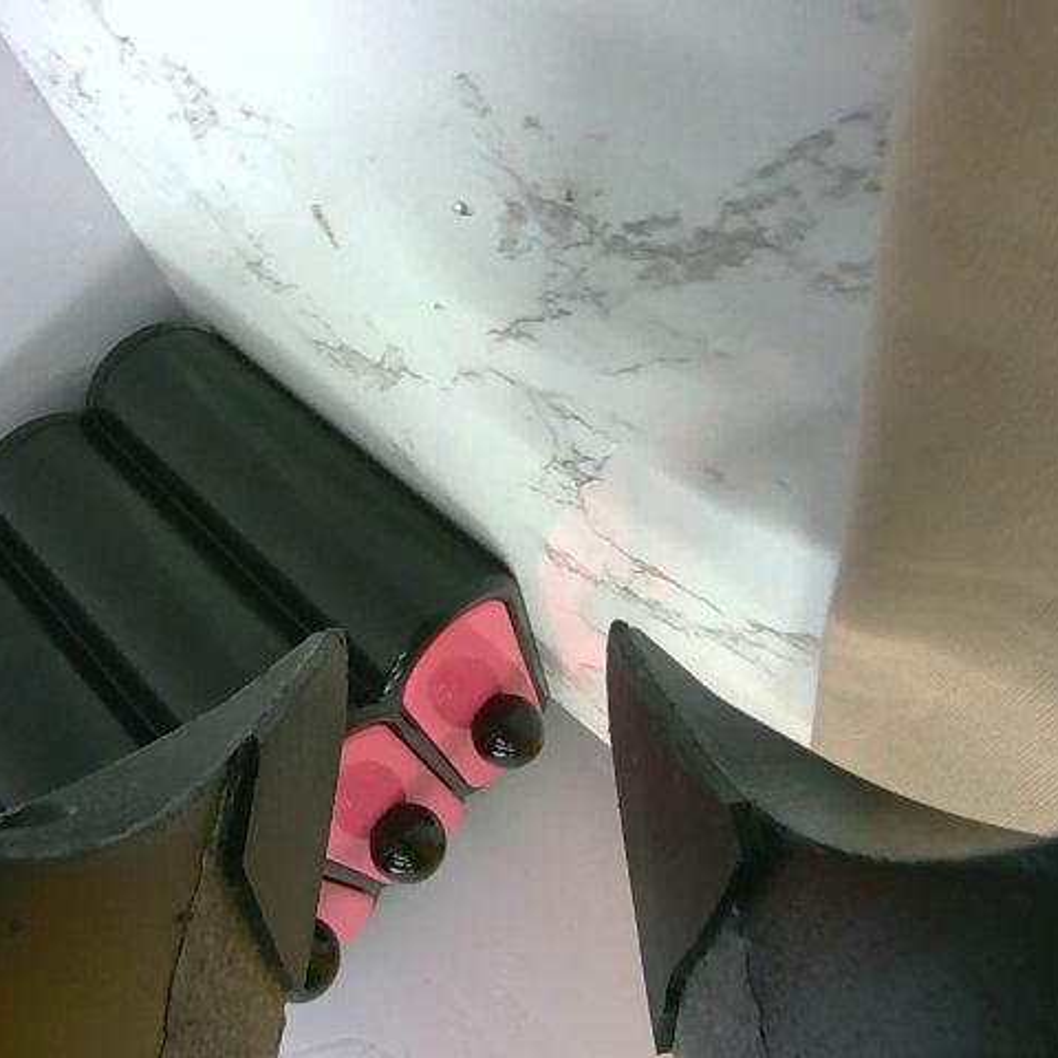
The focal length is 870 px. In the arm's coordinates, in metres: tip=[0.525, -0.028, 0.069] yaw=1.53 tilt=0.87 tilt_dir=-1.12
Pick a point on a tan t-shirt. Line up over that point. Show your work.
Tan t-shirt: pixel (1021, 397)
Spot straight below the gripper: (664, 460)
Error right in the picture: about 0.031 m
Error up in the picture: about 0.066 m
Picture right, in the arm's axes = (cos(yaw), sin(yaw)) = (cos(1.53), sin(1.53)) = (0.041, 0.999)
Picture up, in the arm's axes = (-sin(yaw), cos(yaw)) = (-0.999, 0.041)
Move = error right * picture right + error up * picture up = 0.031 * (0.041, 0.999) + 0.066 * (-0.999, 0.041) = (-0.065, 0.034) m
New position = tip + move = (0.525, -0.028) + (-0.065, 0.034) = (0.460, 0.006) m
Length of the move = sqrt((-0.065)^2 + 0.034^2) = 0.073 m
Already lined up (within 0.02 m)? 0.073 >= 0.02, so no
